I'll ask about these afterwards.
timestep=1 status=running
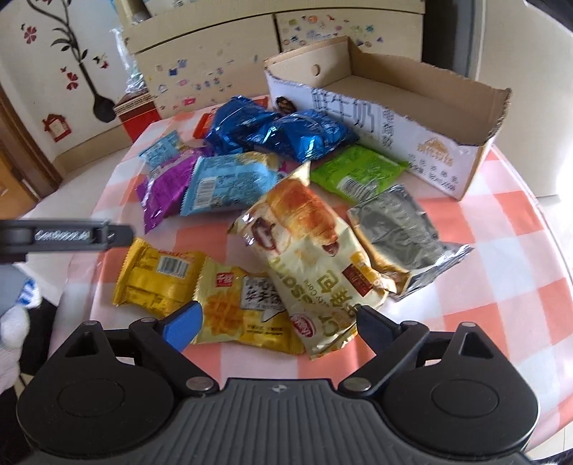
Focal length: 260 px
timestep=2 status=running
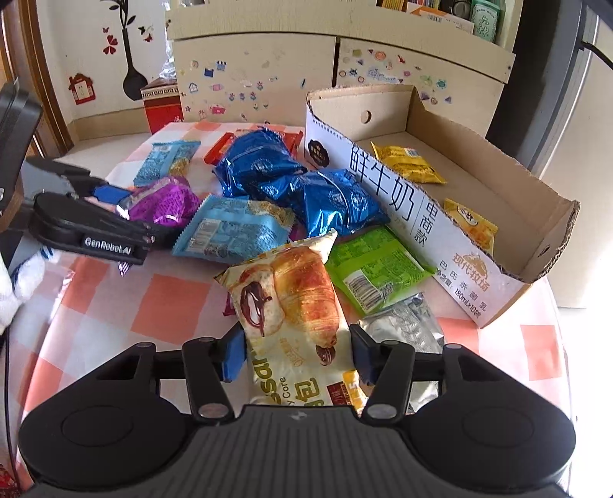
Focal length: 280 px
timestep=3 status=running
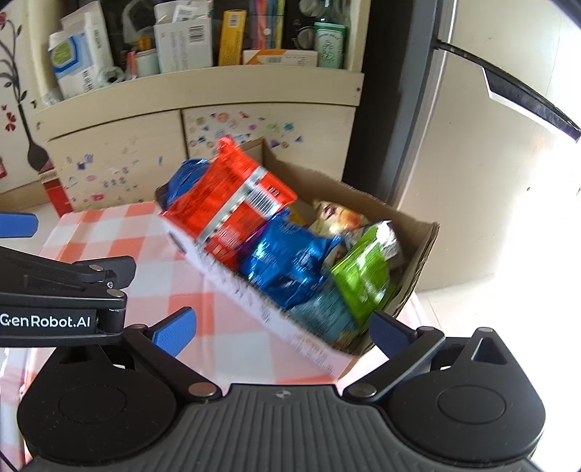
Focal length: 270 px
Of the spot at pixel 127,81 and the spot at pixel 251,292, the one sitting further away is the spot at pixel 127,81.
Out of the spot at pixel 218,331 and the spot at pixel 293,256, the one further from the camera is the spot at pixel 218,331.
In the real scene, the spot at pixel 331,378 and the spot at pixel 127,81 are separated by 18.0 inches, point to point.
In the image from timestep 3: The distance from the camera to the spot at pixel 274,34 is 13.0 inches.
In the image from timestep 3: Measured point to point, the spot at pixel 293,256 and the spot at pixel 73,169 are 16.5 inches apart.
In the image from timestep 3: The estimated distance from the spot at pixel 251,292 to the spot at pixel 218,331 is 2.6 inches.
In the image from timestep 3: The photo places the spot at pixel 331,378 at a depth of 9.3 inches.
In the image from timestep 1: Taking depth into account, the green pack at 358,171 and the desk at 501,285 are 6.6 inches apart.
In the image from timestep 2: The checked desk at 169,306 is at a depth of 8.2 inches.
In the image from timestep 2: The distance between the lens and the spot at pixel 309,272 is 5.3 inches.
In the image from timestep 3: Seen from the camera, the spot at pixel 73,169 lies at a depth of 14.0 inches.
